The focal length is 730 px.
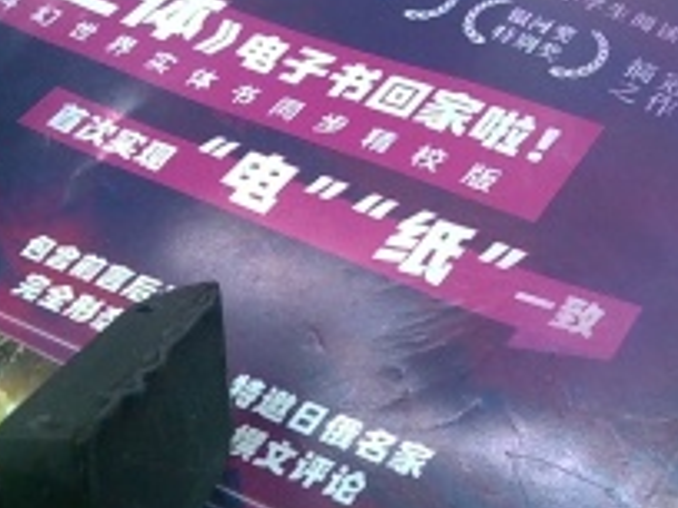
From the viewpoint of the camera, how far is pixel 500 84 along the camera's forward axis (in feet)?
0.422

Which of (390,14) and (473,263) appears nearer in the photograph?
(473,263)

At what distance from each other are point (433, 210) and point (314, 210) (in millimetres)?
20

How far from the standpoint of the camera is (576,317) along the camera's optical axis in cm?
10.1

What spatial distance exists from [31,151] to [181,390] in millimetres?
81

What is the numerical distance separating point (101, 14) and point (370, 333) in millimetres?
92

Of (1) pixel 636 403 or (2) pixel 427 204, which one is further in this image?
(2) pixel 427 204

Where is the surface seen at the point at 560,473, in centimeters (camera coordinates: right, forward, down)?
(2.9, 9.0, 2.8)

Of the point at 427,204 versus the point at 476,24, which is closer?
the point at 427,204

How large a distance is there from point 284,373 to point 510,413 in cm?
3.3

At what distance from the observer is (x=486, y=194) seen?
0.116 m

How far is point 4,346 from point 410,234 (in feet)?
0.212

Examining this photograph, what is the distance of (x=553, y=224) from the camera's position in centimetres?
11.0

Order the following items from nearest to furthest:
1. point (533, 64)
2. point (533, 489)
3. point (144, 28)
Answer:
point (533, 489), point (533, 64), point (144, 28)

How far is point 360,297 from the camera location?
11.0cm

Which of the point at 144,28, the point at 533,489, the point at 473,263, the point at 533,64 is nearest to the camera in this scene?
the point at 533,489

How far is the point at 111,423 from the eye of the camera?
0.211 ft

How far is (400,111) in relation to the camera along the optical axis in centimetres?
12.9

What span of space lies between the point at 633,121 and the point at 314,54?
61mm

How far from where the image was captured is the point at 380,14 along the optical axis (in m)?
0.144

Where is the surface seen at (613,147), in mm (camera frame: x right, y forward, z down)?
(46, 116, -18)

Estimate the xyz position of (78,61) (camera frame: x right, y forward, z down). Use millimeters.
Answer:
(-49, 149, -37)

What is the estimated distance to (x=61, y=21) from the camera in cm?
15.5
